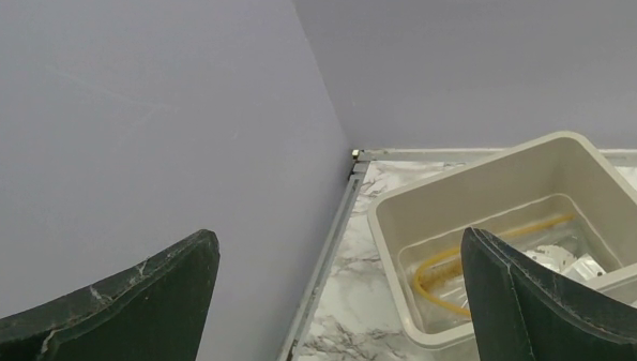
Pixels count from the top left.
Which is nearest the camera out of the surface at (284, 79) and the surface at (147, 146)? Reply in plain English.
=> The nearer one is the surface at (147, 146).
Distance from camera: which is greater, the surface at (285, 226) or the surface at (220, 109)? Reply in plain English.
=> Probably the surface at (285, 226).
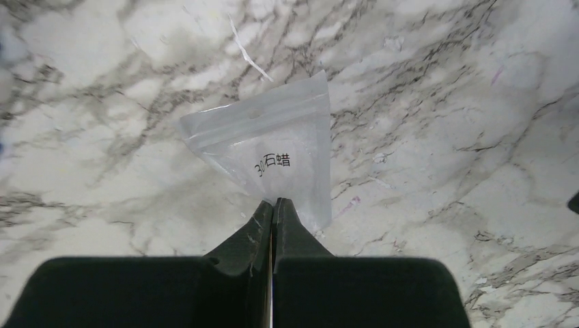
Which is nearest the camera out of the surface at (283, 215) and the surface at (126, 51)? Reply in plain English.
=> The nearer one is the surface at (283, 215).
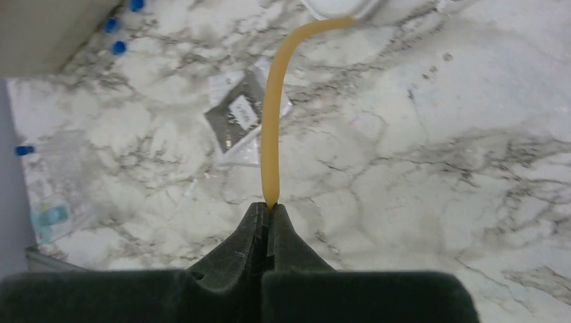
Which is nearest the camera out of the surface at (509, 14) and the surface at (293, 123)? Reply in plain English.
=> The nearer one is the surface at (509, 14).
